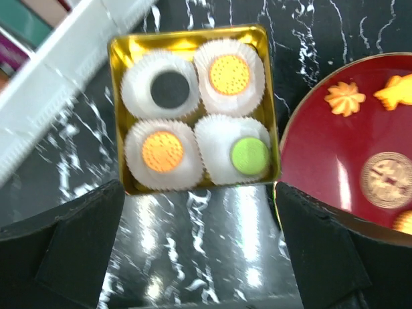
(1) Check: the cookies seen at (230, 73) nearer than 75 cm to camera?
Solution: yep
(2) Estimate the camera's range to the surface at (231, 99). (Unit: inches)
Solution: 12.5 in
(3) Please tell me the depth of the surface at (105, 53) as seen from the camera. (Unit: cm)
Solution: 31.3 cm
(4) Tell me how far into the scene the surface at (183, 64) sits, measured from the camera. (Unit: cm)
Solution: 30.2 cm
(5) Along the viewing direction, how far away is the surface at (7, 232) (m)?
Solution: 0.074 m
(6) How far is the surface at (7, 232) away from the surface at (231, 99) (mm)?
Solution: 273 mm
